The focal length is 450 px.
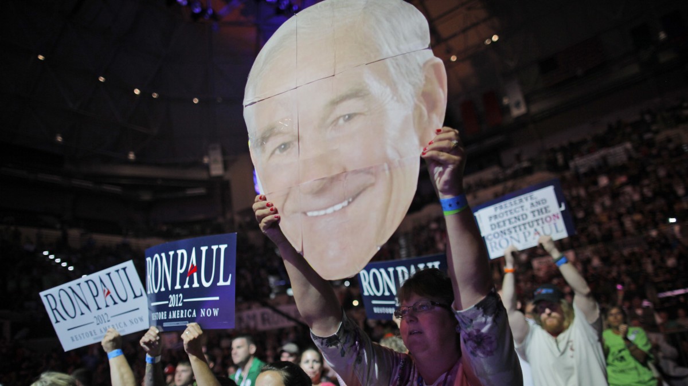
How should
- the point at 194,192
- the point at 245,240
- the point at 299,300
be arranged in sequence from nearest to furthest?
the point at 299,300
the point at 245,240
the point at 194,192

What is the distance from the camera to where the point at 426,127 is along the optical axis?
1.75m

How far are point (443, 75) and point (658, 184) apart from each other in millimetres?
11382

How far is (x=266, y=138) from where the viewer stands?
6.63 ft

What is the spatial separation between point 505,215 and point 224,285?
2.20m

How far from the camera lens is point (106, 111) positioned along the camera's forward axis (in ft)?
50.6

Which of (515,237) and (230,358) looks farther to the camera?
(230,358)

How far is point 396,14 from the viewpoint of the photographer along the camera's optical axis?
1879mm

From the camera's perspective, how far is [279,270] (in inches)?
578

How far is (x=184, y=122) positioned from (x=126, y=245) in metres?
4.76

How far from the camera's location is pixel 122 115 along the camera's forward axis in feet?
51.2

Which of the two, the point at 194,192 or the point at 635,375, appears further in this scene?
the point at 194,192

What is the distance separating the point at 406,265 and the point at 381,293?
31 cm

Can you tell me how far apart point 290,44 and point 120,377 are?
6.75 feet

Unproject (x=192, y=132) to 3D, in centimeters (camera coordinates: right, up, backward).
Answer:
(-544, 220, -1606)

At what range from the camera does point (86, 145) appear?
16.3 m

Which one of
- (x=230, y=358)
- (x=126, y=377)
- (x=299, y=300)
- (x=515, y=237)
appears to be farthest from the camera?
(x=230, y=358)

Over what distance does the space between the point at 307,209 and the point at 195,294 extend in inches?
40.7

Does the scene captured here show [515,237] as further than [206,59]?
No

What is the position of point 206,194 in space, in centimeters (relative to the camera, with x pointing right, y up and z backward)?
(-643, -7, -2080)

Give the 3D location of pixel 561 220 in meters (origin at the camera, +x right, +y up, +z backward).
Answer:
(1.60, -0.20, -3.29)

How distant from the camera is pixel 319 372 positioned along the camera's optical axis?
3.54m

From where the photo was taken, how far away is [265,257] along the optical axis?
1567 cm
